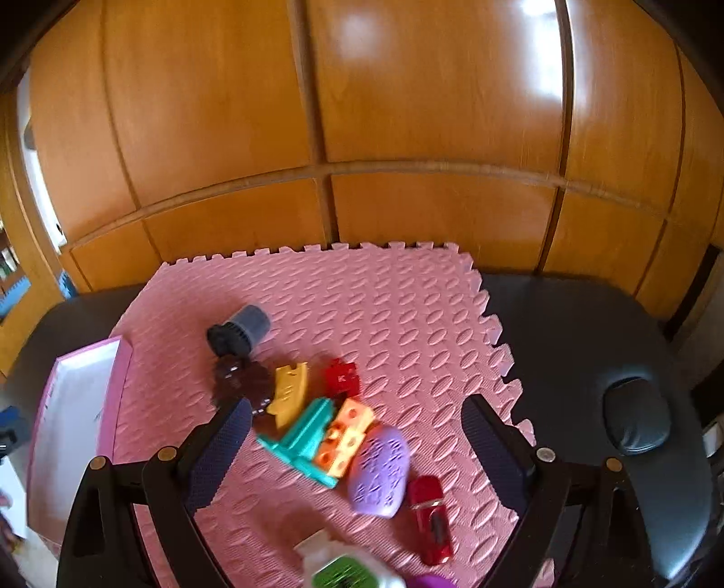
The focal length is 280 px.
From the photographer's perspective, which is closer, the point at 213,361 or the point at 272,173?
the point at 213,361

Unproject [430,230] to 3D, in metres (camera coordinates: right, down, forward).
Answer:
(0.117, -0.137, 0.418)

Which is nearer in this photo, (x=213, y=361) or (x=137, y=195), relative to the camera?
(x=213, y=361)

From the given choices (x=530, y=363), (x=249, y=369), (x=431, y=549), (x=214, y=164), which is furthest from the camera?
(x=214, y=164)

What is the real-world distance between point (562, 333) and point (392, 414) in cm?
26.0

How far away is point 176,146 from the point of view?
0.317 metres

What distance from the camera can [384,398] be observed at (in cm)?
24.6

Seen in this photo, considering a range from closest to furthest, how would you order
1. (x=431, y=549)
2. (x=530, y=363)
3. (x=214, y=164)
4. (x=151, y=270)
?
(x=431, y=549)
(x=530, y=363)
(x=214, y=164)
(x=151, y=270)

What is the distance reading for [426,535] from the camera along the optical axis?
14.0 cm

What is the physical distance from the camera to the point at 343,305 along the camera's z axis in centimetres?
33.9

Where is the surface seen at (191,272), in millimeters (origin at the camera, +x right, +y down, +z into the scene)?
(-292, -78, 428)

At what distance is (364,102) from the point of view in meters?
0.288

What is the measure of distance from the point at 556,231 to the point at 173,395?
2.026 feet

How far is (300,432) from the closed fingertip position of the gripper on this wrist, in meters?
0.090

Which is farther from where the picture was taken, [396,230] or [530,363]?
[396,230]

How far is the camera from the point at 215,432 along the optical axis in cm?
8.0

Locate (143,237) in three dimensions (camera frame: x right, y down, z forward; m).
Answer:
(-0.442, -0.164, 0.438)

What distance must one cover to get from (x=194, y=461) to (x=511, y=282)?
0.440 m

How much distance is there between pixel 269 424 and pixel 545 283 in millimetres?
445

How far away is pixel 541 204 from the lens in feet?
1.170

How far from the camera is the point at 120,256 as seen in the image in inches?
18.42

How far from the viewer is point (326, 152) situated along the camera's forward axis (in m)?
0.342

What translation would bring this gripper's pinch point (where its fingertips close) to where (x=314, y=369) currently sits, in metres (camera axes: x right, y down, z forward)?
(-0.043, 0.017, 0.145)

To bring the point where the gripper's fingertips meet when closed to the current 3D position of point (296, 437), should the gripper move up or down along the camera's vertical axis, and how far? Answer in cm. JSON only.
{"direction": "down", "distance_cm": 5.2}

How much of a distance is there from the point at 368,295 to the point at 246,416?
25.8 cm

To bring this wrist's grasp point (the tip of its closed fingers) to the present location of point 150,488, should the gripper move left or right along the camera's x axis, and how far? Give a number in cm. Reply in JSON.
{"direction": "left", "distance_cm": 5.7}

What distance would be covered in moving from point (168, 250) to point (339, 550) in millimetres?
570
